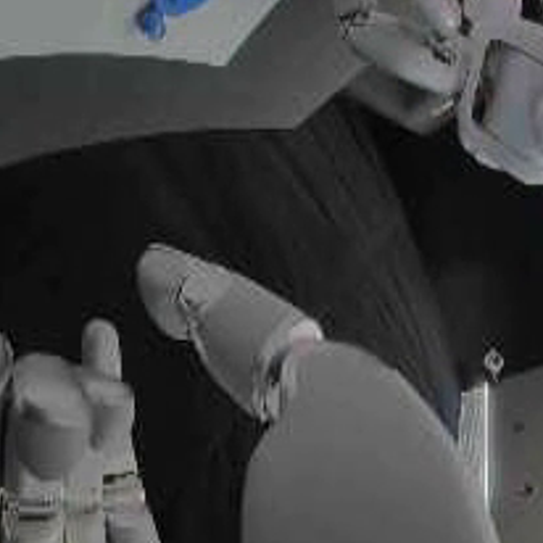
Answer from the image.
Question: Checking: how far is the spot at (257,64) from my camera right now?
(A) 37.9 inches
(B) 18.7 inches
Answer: B

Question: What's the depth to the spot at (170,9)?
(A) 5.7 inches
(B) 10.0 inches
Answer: B

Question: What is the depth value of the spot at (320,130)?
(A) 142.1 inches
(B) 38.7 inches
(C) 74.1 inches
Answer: C

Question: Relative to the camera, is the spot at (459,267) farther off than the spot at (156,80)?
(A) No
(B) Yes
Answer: B

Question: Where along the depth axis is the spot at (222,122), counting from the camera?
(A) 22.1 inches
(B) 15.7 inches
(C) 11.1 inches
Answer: A

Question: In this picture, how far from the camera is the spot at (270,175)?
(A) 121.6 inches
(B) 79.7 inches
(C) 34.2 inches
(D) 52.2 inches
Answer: D

